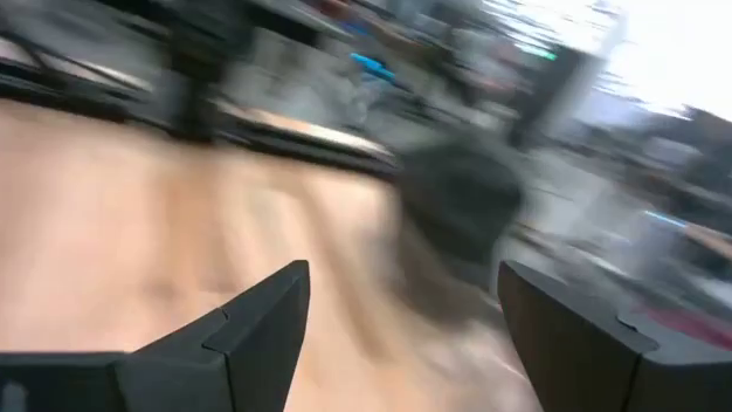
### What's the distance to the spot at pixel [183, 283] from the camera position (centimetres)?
33.1 centimetres.

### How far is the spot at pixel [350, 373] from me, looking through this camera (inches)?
13.0 inches.

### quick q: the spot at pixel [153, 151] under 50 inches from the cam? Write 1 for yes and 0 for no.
1

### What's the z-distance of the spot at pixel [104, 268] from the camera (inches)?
12.2 inches.

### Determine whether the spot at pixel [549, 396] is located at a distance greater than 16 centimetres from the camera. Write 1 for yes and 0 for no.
0

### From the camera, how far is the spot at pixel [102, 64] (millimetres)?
575 millimetres.

